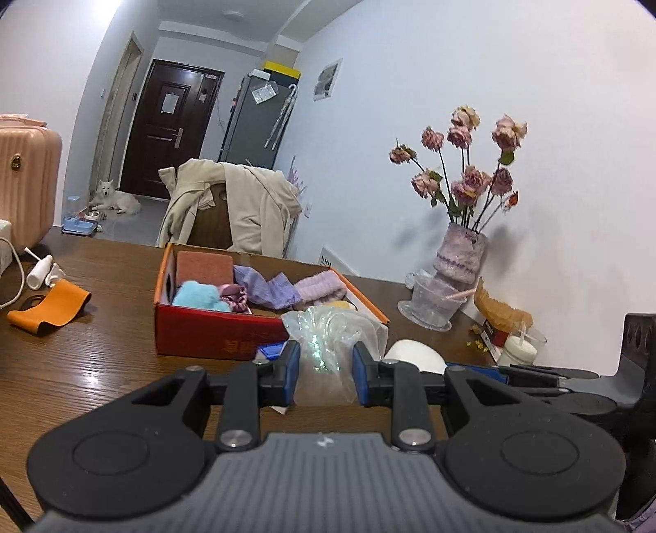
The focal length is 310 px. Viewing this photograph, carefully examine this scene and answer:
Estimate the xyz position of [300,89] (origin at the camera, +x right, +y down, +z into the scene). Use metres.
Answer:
(-0.275, -1.844, 2.669)

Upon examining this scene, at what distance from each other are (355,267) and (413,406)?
1.396m

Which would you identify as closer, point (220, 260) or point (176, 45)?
point (220, 260)

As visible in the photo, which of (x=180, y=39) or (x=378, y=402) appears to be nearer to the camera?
(x=378, y=402)

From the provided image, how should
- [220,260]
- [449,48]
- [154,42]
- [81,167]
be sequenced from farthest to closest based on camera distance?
[154,42] > [81,167] > [449,48] > [220,260]

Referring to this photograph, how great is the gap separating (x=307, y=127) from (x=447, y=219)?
1.758 m

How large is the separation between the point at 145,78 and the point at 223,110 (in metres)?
1.411

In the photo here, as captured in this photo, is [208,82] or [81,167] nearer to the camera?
[81,167]

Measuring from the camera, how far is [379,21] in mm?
1499

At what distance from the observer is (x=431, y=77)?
1.082 m

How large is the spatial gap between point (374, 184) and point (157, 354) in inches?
50.40

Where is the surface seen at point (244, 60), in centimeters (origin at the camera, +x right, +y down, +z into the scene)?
(-125.0, -323.0, 367.8)

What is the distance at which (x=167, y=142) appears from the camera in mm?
3819

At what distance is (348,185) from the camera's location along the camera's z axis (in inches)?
63.76

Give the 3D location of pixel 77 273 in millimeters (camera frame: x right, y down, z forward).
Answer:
(-437, -1, 402)

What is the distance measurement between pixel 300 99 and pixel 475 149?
2250mm

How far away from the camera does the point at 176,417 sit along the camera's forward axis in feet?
0.205

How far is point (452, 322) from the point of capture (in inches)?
29.61

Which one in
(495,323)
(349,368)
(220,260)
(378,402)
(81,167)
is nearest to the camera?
(378,402)

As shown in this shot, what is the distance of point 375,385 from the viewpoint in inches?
3.90

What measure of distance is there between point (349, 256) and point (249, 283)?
3.520 ft

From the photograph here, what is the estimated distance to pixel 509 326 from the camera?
0.571 metres

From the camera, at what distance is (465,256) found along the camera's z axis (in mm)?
782
